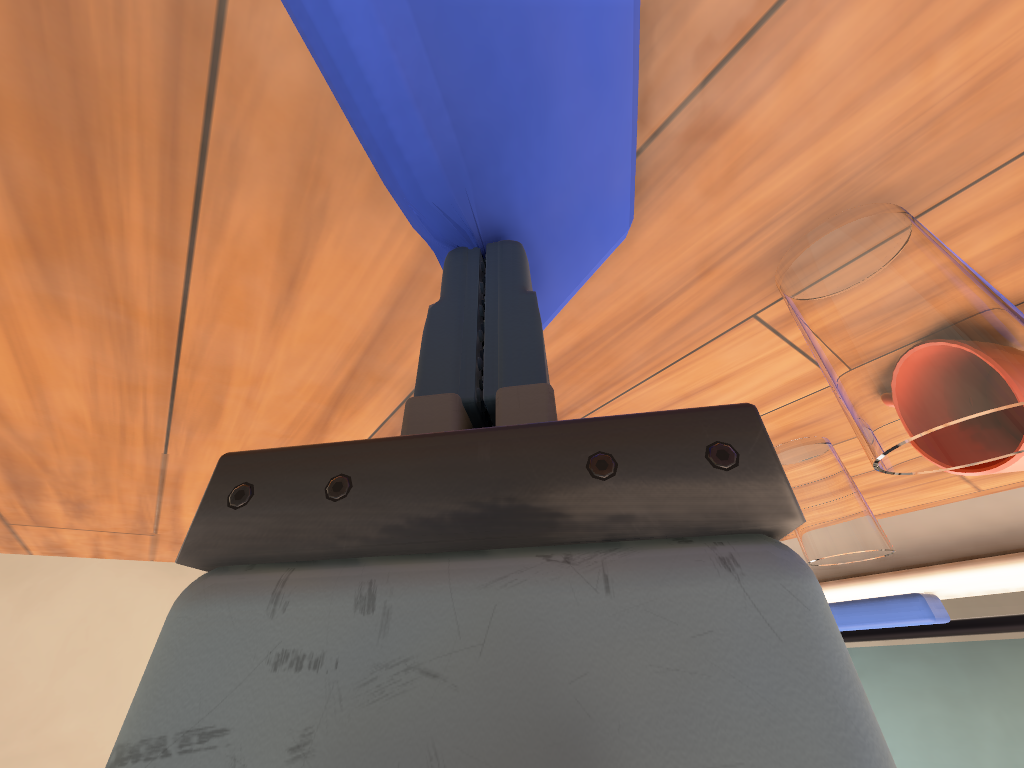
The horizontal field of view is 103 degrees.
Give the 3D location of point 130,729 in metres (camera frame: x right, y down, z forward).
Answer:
(-0.049, 0.044, 0.052)

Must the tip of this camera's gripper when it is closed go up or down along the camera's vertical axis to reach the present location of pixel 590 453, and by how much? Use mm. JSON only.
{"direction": "down", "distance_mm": 39}

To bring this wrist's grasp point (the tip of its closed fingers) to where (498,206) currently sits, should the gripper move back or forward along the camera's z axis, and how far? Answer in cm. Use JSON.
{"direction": "back", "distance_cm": 1.9}

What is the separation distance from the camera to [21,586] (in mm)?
1506

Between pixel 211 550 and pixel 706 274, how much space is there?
0.781 ft

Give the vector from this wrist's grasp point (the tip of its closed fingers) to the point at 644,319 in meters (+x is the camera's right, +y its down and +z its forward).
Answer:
(0.087, -0.011, 0.123)

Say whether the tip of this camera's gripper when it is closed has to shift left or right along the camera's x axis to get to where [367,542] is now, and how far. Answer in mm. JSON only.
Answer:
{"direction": "left", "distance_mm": 17}

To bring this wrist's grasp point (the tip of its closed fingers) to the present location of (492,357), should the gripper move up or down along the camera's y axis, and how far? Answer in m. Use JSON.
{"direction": "down", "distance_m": 0.023}

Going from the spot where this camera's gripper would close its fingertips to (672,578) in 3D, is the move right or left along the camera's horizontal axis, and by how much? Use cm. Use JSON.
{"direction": "right", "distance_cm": 2.6}

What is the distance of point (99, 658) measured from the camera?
60.39 inches

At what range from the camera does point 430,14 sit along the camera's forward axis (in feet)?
0.236

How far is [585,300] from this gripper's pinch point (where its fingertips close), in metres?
0.119

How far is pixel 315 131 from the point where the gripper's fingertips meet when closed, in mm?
99

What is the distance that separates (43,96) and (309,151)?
8.4 cm

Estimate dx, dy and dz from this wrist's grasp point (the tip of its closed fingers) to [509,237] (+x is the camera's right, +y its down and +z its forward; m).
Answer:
(0.004, -0.014, -0.010)

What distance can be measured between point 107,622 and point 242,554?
2340 mm

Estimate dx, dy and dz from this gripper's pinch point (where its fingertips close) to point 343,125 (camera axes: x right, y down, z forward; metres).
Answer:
(-0.058, -0.068, 0.024)

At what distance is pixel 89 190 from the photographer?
16.6 centimetres

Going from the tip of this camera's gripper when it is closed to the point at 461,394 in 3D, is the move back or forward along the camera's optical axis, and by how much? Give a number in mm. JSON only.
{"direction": "back", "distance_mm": 44}

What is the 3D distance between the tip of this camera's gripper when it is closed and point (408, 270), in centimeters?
9.9
